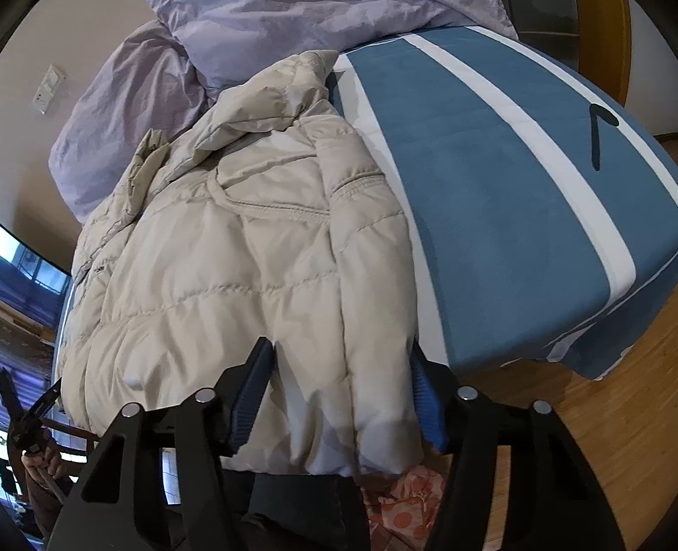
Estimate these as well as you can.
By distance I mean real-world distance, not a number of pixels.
A straight line from the point at x=366, y=401 to the point at x=338, y=210 would be 9 centimeters long.
The z-distance from the camera to the point at x=346, y=438 is 9 centimeters.
Taking depth into account, the point at x=346, y=438 and the point at x=449, y=125 are 22 centimeters apart.
